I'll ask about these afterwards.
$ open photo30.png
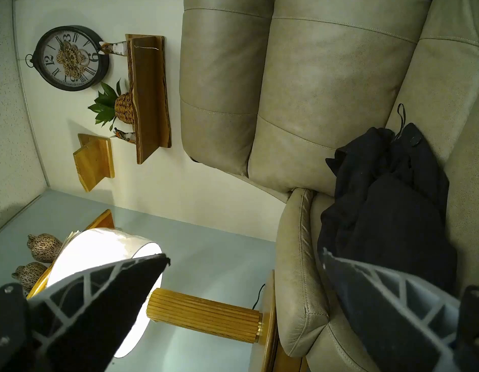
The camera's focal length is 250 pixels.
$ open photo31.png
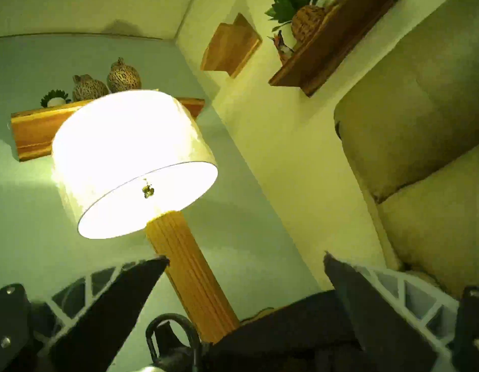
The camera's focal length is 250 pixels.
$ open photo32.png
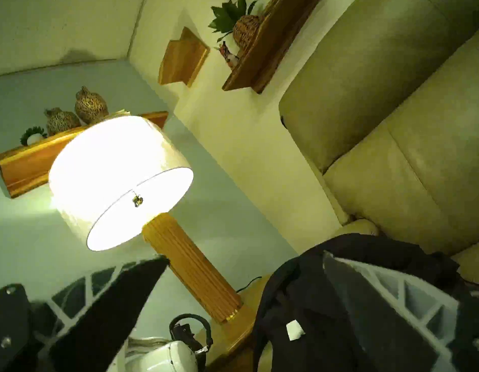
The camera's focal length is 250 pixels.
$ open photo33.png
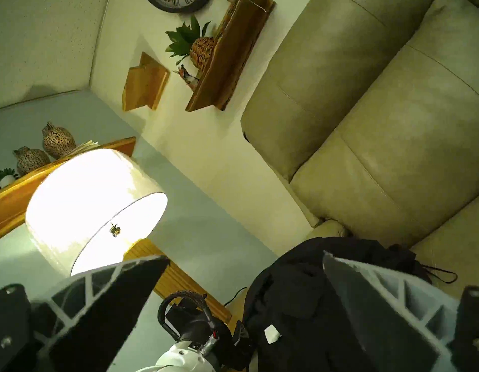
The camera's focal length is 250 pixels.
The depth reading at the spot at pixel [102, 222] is 0.688 meters.
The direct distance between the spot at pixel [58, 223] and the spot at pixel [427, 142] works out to 0.972 meters.
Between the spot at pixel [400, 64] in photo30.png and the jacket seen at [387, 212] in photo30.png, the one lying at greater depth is the spot at pixel [400, 64] in photo30.png.
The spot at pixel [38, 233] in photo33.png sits 0.689 meters from the camera.
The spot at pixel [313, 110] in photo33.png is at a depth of 0.676 meters.
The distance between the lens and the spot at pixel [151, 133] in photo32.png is 0.826 meters.
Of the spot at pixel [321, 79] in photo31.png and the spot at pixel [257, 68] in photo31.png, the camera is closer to the spot at pixel [321, 79] in photo31.png.
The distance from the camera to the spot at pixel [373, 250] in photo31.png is 1.133 meters.
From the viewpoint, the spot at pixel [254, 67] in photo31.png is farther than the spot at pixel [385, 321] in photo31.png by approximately 1.334 meters.
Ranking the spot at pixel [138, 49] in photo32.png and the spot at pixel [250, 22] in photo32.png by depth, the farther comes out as the spot at pixel [138, 49] in photo32.png.
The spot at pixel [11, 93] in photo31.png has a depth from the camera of 1.010 meters.
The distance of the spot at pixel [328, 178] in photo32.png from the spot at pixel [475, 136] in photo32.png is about 0.403 meters.
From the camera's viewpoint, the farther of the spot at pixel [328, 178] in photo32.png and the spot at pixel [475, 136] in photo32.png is the spot at pixel [328, 178] in photo32.png.
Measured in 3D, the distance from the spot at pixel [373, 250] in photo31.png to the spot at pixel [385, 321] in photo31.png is 1.255 meters.
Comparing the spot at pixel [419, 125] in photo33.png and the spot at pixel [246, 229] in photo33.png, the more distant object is the spot at pixel [246, 229] in photo33.png.
